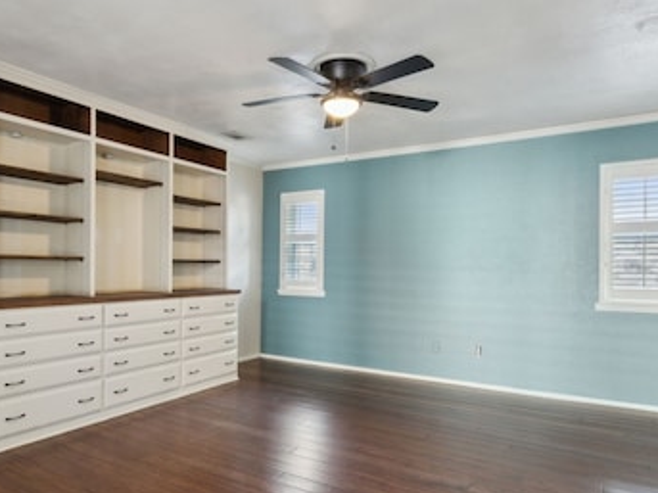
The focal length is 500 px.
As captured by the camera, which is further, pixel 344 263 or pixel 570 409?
pixel 344 263

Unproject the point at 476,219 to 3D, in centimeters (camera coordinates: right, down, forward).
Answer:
(148, -26, 545)

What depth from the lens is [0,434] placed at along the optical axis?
9.82ft

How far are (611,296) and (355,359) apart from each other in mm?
2648

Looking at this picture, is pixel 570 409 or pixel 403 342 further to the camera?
pixel 403 342

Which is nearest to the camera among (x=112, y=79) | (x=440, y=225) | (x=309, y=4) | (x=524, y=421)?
(x=309, y=4)

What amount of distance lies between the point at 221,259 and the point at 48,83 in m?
2.55

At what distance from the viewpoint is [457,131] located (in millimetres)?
5179

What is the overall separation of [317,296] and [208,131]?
244 centimetres

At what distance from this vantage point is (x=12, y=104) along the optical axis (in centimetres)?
347

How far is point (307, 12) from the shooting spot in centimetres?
271

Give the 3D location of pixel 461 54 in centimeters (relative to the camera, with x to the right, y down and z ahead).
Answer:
(80, -120, 334)

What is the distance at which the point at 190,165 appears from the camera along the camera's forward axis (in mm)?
5025

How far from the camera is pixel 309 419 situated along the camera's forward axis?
13.2 feet

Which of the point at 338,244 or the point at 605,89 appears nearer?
the point at 605,89

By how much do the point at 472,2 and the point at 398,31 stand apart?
43 cm

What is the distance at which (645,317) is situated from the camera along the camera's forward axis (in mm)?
4732

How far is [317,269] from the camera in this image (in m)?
6.35

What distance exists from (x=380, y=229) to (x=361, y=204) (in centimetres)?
40

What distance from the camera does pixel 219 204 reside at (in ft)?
18.0

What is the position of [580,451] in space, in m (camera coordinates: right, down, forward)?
(1.67, 1.40, 3.58)

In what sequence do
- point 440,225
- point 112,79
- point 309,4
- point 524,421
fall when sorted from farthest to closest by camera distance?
point 440,225 → point 524,421 → point 112,79 → point 309,4

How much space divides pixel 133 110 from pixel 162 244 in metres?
1.25
